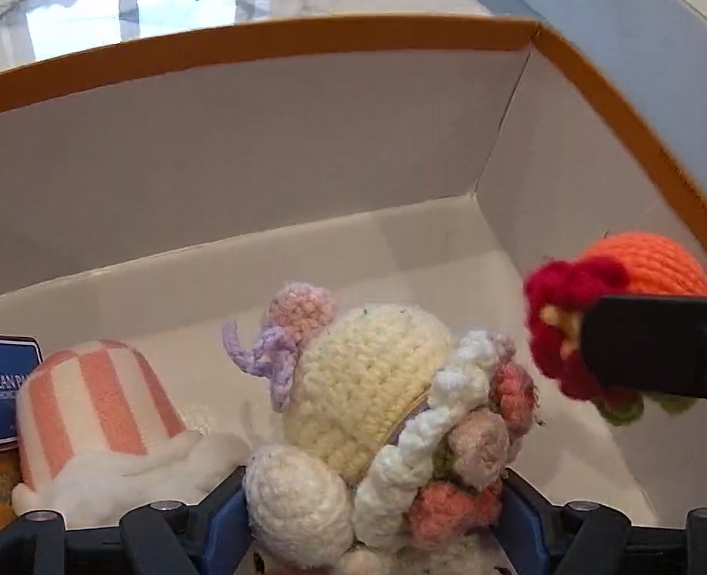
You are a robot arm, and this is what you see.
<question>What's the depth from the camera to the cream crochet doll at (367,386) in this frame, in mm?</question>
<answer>122 mm</answer>
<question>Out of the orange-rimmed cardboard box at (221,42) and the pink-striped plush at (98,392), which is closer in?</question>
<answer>the pink-striped plush</answer>
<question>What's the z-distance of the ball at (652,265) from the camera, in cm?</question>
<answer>12.4 cm</answer>
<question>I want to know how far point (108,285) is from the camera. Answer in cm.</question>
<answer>25.1 cm</answer>
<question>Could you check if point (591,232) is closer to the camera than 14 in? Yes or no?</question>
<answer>yes</answer>
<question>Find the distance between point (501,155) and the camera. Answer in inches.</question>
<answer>11.3 in</answer>
